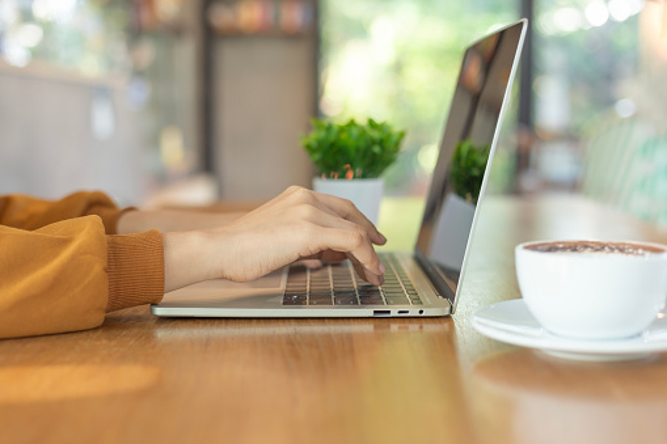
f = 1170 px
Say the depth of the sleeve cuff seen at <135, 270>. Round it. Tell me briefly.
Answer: 81 centimeters or so.
